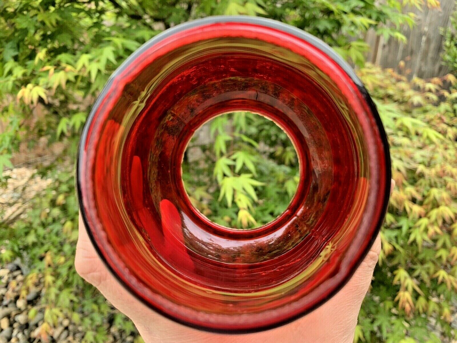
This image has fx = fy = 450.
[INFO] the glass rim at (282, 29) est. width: 10 centimeters.
